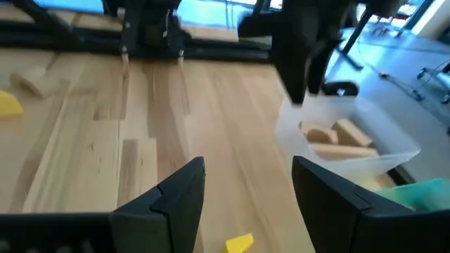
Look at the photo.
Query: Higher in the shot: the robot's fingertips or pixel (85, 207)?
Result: the robot's fingertips
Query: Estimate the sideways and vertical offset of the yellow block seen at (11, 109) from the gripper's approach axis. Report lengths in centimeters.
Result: 29.7 to the left, 2.6 down
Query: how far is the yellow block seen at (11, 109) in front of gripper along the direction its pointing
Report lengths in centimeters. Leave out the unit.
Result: 19.0
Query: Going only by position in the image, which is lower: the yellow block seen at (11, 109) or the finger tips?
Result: the finger tips
